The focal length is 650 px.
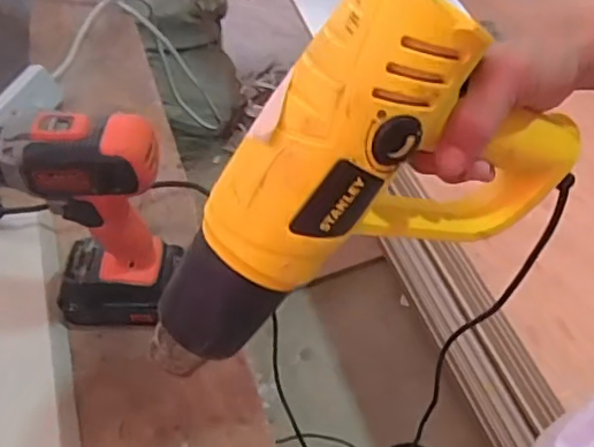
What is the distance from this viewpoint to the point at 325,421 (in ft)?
4.531

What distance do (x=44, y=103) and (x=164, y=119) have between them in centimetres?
14.1

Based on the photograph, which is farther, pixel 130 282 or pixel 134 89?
pixel 134 89

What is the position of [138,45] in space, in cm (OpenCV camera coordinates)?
(-21.5, -24.2, 89.7)

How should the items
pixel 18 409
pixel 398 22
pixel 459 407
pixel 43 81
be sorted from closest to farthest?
1. pixel 398 22
2. pixel 18 409
3. pixel 43 81
4. pixel 459 407

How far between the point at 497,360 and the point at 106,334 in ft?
2.325

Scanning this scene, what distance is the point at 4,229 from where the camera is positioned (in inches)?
26.81

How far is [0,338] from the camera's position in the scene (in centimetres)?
60.1

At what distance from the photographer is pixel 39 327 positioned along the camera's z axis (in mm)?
601

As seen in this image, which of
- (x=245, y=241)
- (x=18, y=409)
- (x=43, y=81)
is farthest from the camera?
(x=43, y=81)

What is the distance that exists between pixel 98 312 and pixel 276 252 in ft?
1.105

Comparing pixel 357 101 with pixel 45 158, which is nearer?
pixel 357 101

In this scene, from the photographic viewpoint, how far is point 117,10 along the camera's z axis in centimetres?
92.6

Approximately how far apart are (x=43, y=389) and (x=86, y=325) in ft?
0.238

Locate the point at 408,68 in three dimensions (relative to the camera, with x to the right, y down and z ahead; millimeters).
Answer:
(50, -70, 296)

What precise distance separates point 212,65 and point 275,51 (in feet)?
1.380

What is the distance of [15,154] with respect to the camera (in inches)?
18.29

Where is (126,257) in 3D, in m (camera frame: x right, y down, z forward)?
(-0.147, 0.029, 0.568)

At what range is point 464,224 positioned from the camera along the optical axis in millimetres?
418

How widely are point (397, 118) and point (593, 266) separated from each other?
2.701 ft

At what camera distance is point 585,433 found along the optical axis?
0.474 m

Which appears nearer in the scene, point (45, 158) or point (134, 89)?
point (45, 158)

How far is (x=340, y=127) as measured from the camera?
304mm
